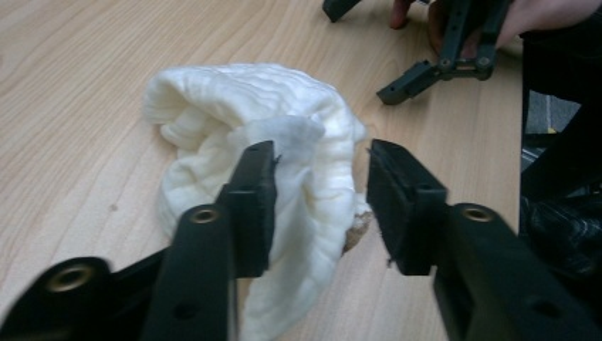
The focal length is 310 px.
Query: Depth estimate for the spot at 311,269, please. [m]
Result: Close to 0.129m.
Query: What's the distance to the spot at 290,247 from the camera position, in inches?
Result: The spot at 290,247 sits about 5.0in away.
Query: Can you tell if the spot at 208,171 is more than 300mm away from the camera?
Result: No
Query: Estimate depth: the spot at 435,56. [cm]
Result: About 27.8cm.
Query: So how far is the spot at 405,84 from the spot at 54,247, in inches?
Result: 8.9in or so.
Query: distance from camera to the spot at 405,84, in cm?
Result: Close to 21.3cm.
